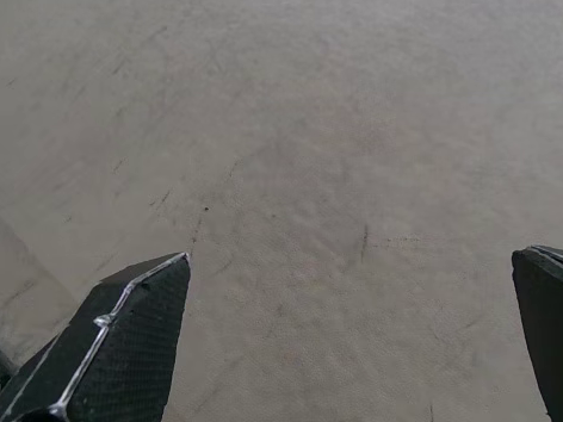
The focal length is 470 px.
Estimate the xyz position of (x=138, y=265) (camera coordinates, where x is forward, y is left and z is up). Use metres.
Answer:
(0.092, 0.027, -0.011)

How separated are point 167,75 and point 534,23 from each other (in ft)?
0.488

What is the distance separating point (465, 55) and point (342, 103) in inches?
2.10

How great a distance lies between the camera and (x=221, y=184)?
15.9 cm

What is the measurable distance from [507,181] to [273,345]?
0.298 feet

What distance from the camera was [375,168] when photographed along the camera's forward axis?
6.13 inches

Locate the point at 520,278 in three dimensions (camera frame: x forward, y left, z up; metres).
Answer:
(0.093, -0.050, -0.014)

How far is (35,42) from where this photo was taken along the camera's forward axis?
20.2cm

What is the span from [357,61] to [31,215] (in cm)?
12.8

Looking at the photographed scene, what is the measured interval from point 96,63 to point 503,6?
6.65 inches

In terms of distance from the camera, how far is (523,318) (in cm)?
9.2

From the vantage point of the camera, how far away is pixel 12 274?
0.484ft

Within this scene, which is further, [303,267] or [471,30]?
[471,30]

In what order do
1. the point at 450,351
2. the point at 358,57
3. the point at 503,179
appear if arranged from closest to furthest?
the point at 450,351
the point at 503,179
the point at 358,57

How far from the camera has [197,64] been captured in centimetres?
18.7

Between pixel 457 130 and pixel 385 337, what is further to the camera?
pixel 457 130

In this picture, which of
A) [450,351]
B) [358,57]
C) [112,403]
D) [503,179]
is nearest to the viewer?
[112,403]

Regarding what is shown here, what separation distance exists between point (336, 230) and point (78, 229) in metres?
0.083

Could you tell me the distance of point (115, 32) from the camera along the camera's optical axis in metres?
0.200

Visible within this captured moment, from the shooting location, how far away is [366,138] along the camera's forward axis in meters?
0.162

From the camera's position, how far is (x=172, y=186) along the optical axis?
160 mm

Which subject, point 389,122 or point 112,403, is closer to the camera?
point 112,403

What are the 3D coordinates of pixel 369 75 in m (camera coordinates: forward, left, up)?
(0.176, -0.033, 0.051)
